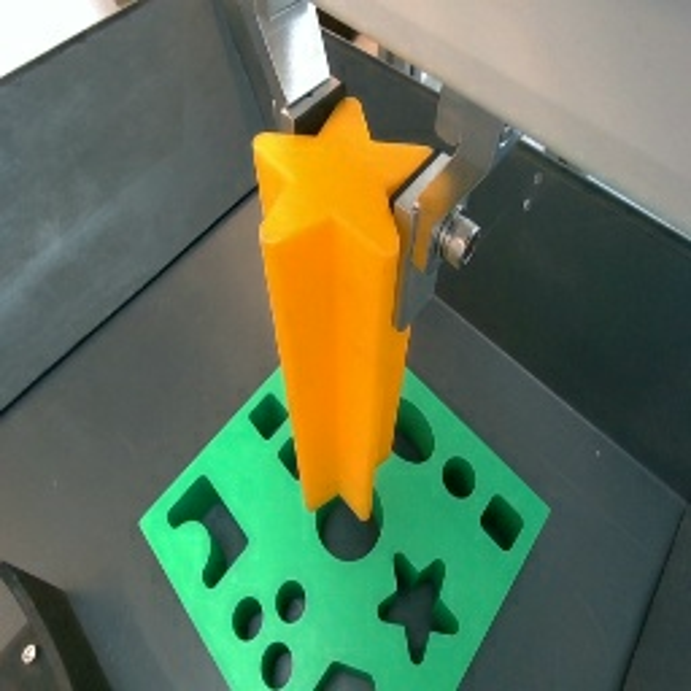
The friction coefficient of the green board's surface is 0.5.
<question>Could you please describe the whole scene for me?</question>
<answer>A metal gripper is holding a tall orange star-shaped block above a green board with holes of various shapes cut into it. The board rests on a dark grey surface with dark walls around it.</answer>
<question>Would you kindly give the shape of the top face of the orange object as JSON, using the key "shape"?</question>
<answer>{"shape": "star"}</answer>
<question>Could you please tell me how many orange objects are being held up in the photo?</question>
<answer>There is one orange object being held up.</answer>
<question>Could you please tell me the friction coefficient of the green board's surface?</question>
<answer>It is 0.5.</answer>
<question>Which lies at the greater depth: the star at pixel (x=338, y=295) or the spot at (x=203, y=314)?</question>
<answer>The spot at (x=203, y=314)</answer>
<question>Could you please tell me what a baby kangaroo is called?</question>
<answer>A baby kangaroo is called a joey.</answer>
